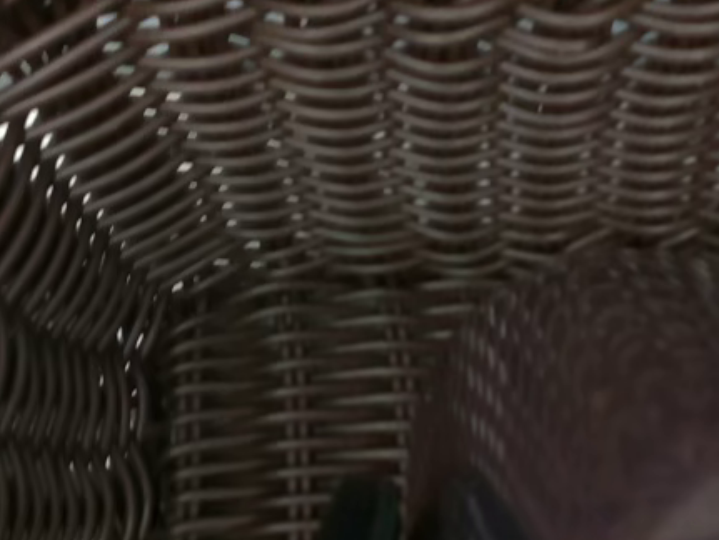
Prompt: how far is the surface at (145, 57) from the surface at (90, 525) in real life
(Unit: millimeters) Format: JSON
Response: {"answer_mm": 94}

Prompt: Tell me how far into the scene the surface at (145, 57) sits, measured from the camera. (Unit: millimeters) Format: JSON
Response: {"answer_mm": 174}

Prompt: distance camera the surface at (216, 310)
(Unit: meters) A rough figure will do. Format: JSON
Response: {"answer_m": 0.23}

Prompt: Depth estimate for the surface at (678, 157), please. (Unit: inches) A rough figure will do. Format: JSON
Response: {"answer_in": 8}

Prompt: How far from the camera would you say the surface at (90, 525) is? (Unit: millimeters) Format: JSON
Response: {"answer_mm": 205}

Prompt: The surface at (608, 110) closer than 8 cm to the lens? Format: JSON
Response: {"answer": false}

